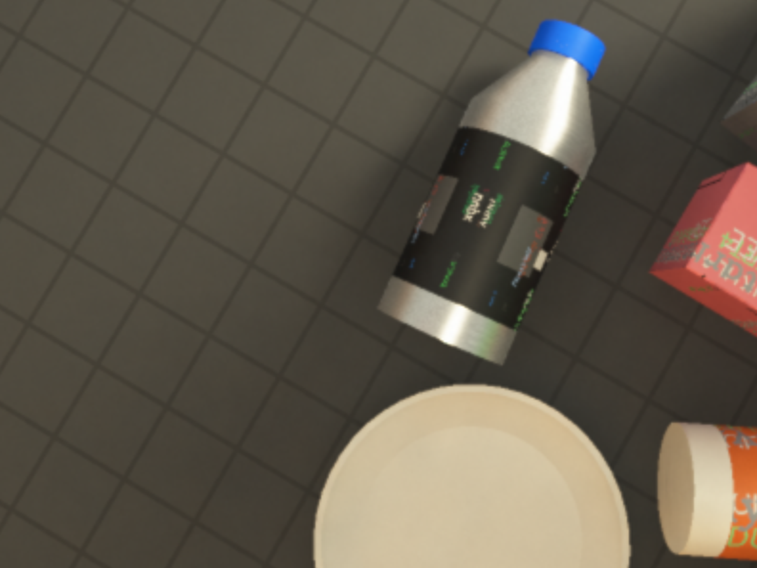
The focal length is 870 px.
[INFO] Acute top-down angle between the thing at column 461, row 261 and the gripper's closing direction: 68 degrees
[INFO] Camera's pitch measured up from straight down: 3 degrees
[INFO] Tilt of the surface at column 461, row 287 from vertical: 89 degrees
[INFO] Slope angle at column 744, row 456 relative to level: 43 degrees
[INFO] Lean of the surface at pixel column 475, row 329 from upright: 68 degrees
